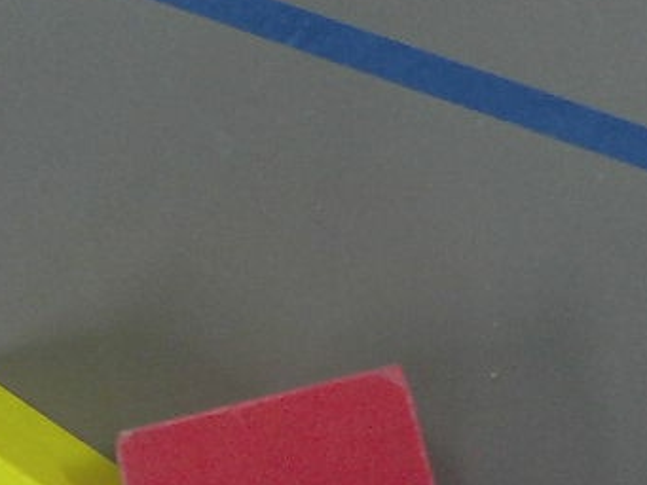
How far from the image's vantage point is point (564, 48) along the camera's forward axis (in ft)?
0.69

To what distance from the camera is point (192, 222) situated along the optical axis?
20.2 cm

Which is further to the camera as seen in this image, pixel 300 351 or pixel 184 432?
pixel 300 351

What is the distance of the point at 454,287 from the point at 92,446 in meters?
0.09

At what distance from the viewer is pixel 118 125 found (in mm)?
205

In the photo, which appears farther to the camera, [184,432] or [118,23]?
[118,23]

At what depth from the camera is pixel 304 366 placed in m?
0.20

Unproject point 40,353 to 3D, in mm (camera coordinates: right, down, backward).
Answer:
(-63, 25, -197)

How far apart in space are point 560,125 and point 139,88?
0.10m

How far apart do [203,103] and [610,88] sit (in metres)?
0.10

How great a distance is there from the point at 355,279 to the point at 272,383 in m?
0.03

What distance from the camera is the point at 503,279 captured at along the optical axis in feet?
0.66

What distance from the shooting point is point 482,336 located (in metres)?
0.20

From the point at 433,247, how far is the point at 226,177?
0.05 metres

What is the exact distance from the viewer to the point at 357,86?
207 millimetres

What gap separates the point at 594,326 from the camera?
199 millimetres

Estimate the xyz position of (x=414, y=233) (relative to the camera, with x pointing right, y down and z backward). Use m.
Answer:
(0.021, -0.002, -0.202)

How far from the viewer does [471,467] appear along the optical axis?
19.4cm

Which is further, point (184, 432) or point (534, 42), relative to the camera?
point (534, 42)

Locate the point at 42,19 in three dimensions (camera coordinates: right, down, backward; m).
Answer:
(-0.067, -0.053, -0.209)

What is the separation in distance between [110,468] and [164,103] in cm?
8.4
